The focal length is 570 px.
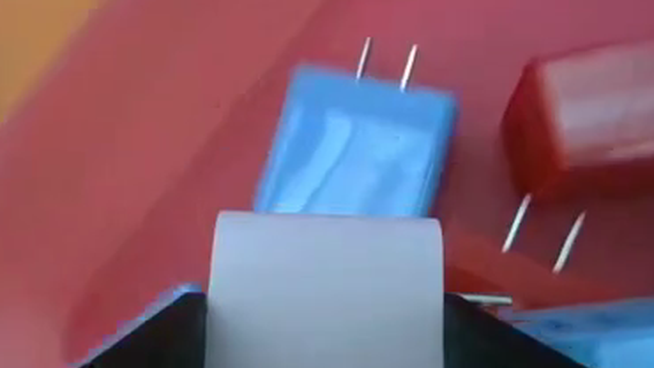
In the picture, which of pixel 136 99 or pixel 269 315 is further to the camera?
pixel 136 99

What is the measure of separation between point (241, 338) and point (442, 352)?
0.117 ft

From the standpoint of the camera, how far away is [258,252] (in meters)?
0.109

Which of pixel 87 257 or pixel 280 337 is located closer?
pixel 280 337

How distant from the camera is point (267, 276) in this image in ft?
0.353

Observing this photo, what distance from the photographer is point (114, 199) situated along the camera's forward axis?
0.611 feet

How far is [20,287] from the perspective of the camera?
183 mm

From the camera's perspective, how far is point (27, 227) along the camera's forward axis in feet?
0.618

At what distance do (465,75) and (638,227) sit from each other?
0.209 ft

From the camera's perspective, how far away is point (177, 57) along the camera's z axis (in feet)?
0.641

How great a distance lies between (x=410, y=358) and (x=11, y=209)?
156 mm

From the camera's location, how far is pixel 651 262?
16.1 cm

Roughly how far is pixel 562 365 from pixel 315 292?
0.145ft

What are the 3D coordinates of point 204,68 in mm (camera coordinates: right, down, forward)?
(-42, -39, 193)

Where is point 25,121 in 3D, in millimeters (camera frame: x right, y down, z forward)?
(-110, -23, 198)

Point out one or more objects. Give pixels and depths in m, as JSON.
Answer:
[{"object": "pale pink block", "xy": [324, 321], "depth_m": 0.105}]

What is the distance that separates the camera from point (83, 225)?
185 mm

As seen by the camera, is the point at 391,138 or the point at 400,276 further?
the point at 391,138
